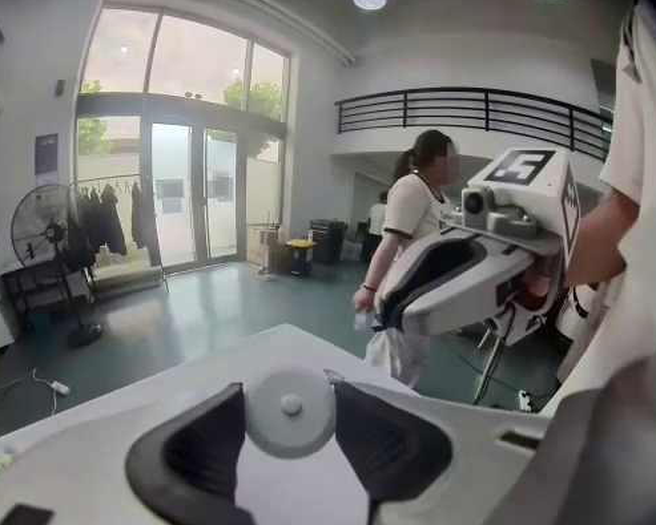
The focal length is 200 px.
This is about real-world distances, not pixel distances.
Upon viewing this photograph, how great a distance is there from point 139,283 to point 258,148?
130.84 inches

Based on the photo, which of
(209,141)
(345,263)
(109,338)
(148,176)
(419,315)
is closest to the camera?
(419,315)

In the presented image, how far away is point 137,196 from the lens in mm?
1787

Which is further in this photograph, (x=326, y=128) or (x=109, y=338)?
(x=326, y=128)

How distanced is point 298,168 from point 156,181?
284.8cm

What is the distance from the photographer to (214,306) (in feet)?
6.91

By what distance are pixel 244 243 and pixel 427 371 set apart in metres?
3.74

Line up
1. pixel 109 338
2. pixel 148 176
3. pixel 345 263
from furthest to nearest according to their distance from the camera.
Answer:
pixel 345 263
pixel 148 176
pixel 109 338

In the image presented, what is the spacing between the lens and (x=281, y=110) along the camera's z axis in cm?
387.9

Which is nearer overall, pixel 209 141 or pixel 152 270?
pixel 152 270

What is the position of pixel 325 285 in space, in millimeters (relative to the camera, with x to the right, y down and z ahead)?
(-39, 366, 3263)

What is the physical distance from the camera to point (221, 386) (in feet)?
1.25

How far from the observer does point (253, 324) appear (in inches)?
75.37

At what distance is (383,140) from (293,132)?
75.98 inches

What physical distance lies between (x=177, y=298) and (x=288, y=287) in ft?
5.16

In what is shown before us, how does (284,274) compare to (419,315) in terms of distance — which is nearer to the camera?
(419,315)

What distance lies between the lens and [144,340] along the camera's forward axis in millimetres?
1270

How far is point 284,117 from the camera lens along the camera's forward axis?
3.95 meters

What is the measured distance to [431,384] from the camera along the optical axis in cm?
143.0

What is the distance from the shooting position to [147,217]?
1.95m

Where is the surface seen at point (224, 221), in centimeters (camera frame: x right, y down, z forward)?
(-191.2, -82.4, 342.4)

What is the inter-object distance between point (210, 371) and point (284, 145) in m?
4.74

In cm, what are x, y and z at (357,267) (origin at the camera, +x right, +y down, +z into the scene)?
(64.7, 11.1, 446.9)
